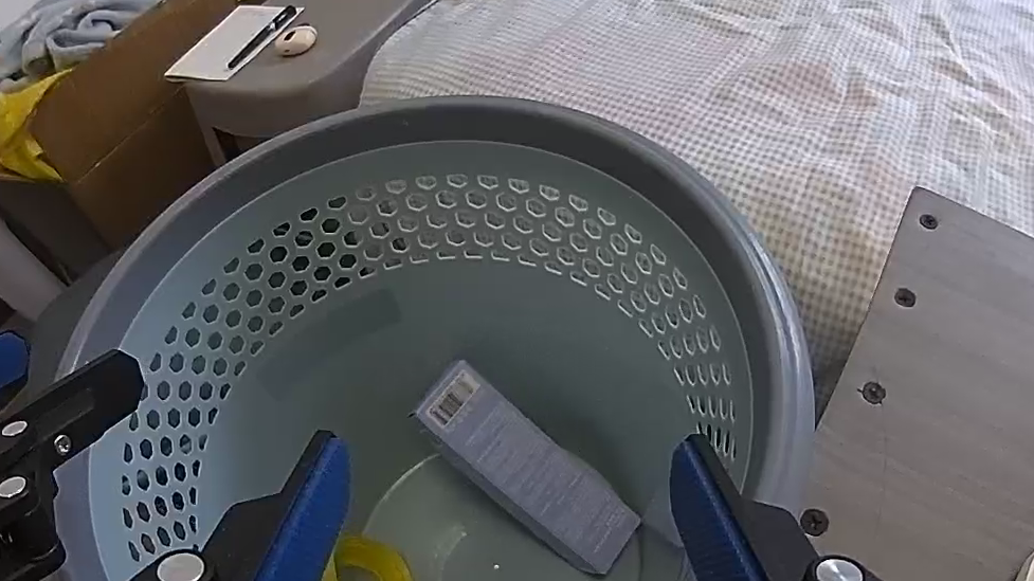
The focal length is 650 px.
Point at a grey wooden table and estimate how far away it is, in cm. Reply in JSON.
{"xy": [987, 334], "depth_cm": 18.6}
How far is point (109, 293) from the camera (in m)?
0.23
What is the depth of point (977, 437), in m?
0.17
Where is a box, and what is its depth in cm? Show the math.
Location: (527, 467)
Opposite edges: (428, 389), (623, 552)
Apparent size = √((623 - 428)² + (552 - 389)²) = 254 px
Actual size ≈ 15.6 cm
Distance = focal length × actual size / apparent size = 650 × 15.6 / 254 = 39.9 cm
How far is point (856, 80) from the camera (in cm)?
42.8
